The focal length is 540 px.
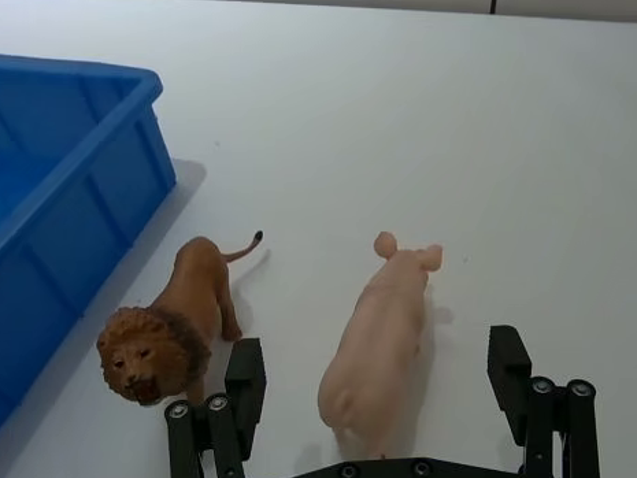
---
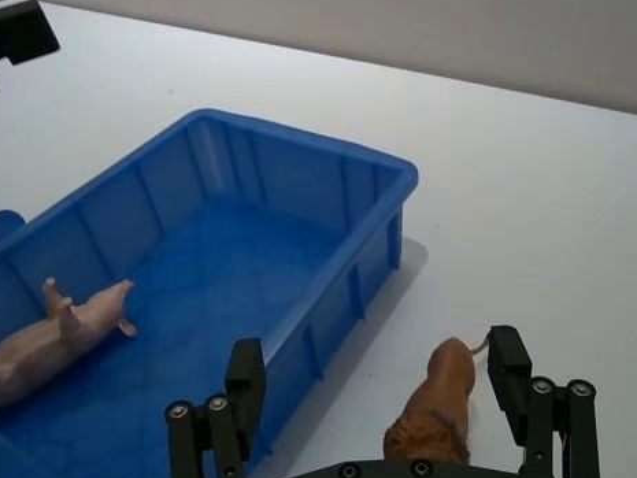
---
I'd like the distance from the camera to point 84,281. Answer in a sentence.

I'd estimate 13.6 in.

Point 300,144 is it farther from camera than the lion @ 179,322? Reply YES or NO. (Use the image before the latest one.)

YES.

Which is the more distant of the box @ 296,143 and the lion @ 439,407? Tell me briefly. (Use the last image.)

The box, by depth.

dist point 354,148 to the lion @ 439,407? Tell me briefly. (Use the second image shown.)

About 6.8 in.

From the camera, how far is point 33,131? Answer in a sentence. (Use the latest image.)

It's 20.9 in away.

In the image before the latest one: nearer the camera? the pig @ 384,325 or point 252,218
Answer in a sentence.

The pig @ 384,325 is closer to the camera.

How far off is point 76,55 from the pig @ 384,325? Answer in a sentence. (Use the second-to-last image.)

It comes to 15.7 in.

